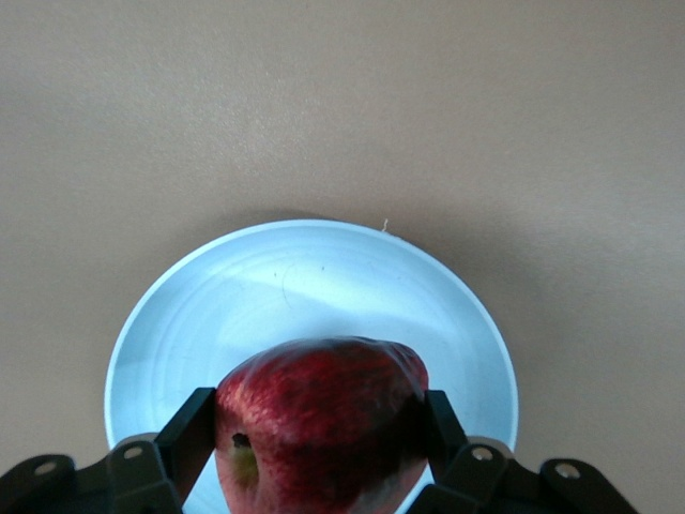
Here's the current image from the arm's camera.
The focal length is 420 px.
By what amount is the blue plate at (x=310, y=290) deeper than the point at (x=501, y=458) (inches)?
Answer: 4.0 inches
Which has more distance from the camera: the point at (x=412, y=153) or the apple at (x=321, y=423)?
Answer: the point at (x=412, y=153)
Tell me which of the point at (x=141, y=496) and the point at (x=640, y=110) sits nearer to the lens.
Answer: the point at (x=141, y=496)
distance from camera to the point at (x=117, y=170) (inches)?
Answer: 8.0 inches
Based on this photo, what's the distance between the blue plate at (x=310, y=290) and the point at (x=218, y=292) (inches)?
Answer: 1.8 inches
Distance of the point at (x=218, y=292) from the lens (inches)?
Answer: 8.0 inches
Range to the point at (x=330, y=401) (inches)?
Answer: 5.0 inches
